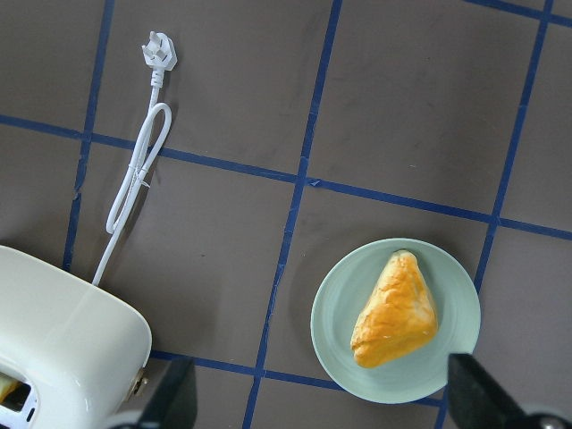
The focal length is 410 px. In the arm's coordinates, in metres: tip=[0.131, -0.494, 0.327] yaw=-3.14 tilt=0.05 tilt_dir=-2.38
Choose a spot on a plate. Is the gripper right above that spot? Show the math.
Plate: pixel (331, 322)
Going straight down, the gripper lands at: (289, 247)
Error right in the picture ≈ 0.048 m
Error up in the picture ≈ -0.089 m
Picture right, in the arm's axes = (cos(yaw), sin(yaw)) = (cos(-3.14), sin(-3.14)) = (-1.000, -0.002)
Picture up, in the arm's axes = (-sin(yaw), cos(yaw)) = (0.002, -1.000)
Move = error right * picture right + error up * picture up = 0.048 * (-1.000, -0.002) + (-0.089) * (0.002, -1.000) = (-0.048, 0.089) m
Goal = tip + move = (0.131, -0.494) + (-0.048, 0.089) = (0.083, -0.405) m
Length of the move = sqrt((-0.048)^2 + 0.089^2) = 0.101 m
Lined up (within 0.02 m)? 0.101 >= 0.02, so no
